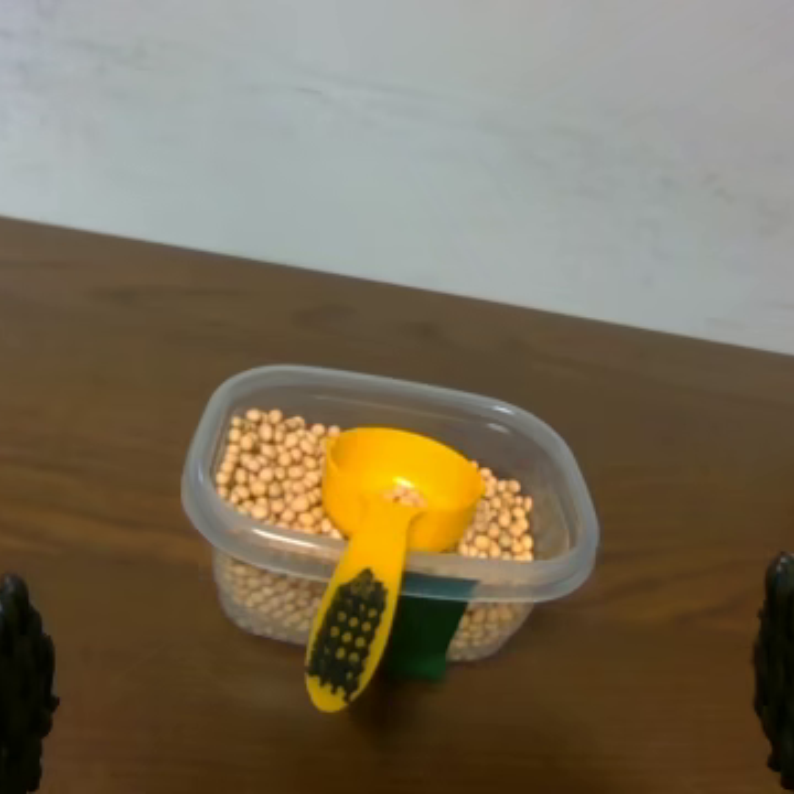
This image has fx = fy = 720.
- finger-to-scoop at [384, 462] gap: 21.6 cm
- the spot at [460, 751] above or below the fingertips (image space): below
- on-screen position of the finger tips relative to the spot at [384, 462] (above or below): below
